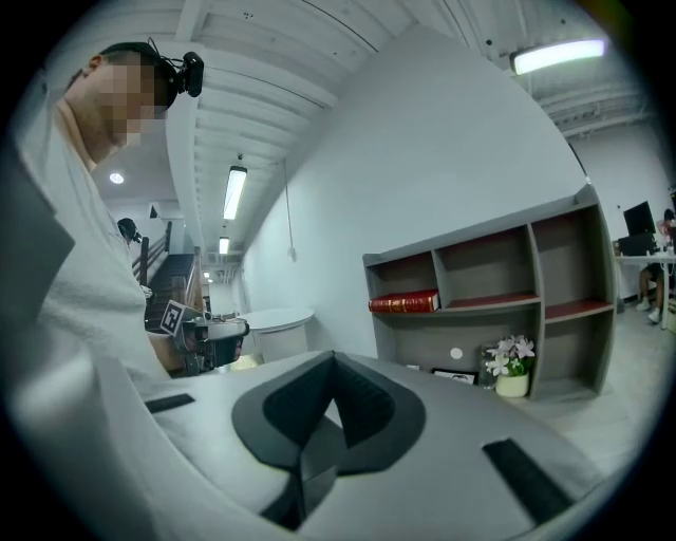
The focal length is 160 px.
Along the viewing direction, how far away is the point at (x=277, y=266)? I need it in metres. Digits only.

1.863

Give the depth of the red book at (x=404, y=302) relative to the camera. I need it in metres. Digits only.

0.520

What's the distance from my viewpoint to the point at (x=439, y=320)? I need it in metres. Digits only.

0.569

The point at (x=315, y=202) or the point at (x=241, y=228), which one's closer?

point at (x=315, y=202)

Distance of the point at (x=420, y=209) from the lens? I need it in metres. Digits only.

0.624

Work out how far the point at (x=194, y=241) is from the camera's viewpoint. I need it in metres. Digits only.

2.587

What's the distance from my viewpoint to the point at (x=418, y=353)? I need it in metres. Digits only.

0.630

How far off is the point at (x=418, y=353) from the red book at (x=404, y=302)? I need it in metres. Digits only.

0.319

